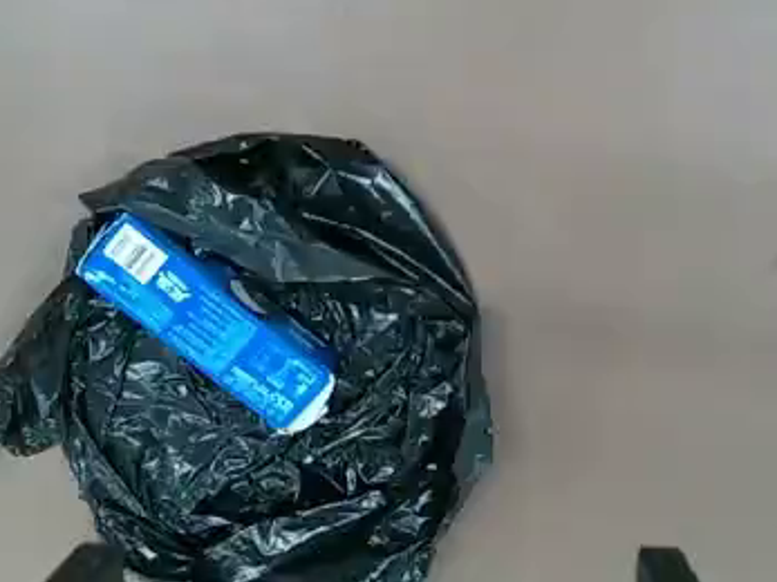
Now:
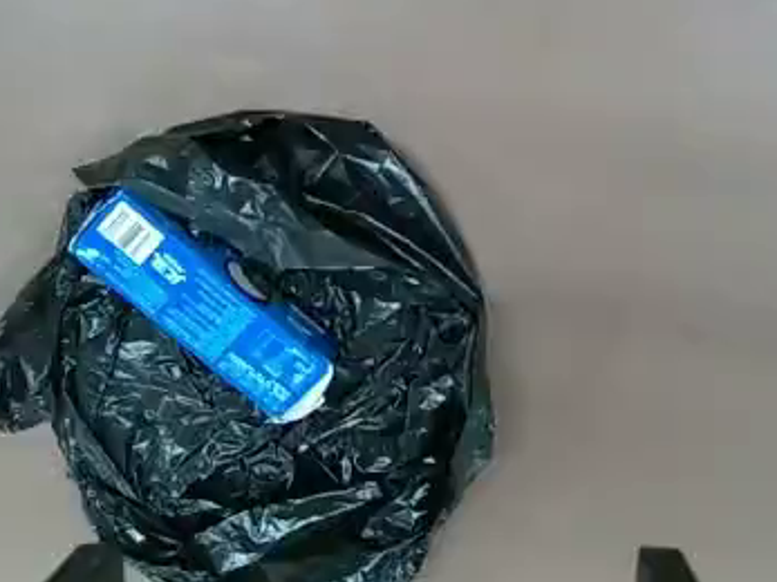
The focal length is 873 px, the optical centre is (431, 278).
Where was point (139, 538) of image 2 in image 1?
[151, 556]
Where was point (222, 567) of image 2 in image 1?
[233, 581]
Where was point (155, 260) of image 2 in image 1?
[159, 279]
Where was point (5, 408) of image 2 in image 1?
[17, 432]
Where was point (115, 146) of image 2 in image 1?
[117, 173]
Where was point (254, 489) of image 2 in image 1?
[261, 503]
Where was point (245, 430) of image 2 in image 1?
[251, 445]
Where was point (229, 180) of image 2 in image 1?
[228, 197]
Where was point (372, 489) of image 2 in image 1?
[377, 497]
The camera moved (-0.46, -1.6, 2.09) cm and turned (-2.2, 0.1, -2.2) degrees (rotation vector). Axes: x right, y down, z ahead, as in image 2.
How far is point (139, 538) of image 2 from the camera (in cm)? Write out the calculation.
In image 1: (151, 556)
Lens distortion: small
Corrected for the turn = (151, 556) rotated by (2.2, -0.1, 2.2) degrees = (143, 509)
Parallax in y = 509 − 538 = -29 px
Pixels from centre = 509 − 278 = 231 px
Depth = (focal length × move down − pixels from centre × move ahead) ÷ parallax = (873 × (-1.6) − 231 × 2.09) ÷ (-29) = (-1396.8 − 482.79) ÷ (-29) = -1879.59 ÷ (-29) = 64.8 cm
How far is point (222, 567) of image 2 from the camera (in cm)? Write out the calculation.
In image 1: (233, 581)
Lens distortion: small
Corrected for the turn = (233, 581) rotated by (2.2, -0.1, 2.2) degrees = (223, 536)
Parallax in y = 536 − 567 = -31 px
Pixels from centre = 536 − 278 = 258 px
Depth = (focal length × move down − pixels from centre × move ahead) ÷ parallax = (873 × (-1.6) − 258 × 2.09) ÷ (-31) = (-1396.8 − 539.22) ÷ (-31) = -1936.02 ÷ (-31) = 62.5 cm
